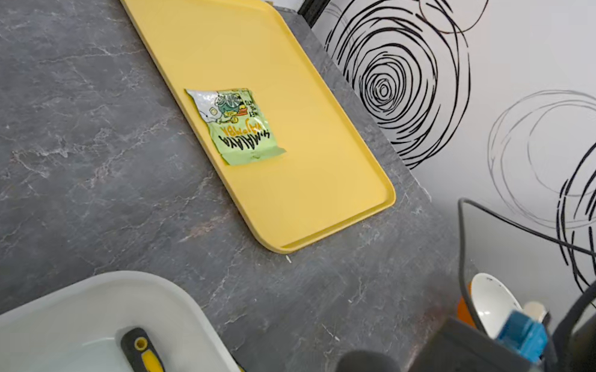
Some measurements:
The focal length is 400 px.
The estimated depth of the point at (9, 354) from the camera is 23.5 centimetres.
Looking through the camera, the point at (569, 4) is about 54.7 centimetres away.
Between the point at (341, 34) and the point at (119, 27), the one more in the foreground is the point at (119, 27).
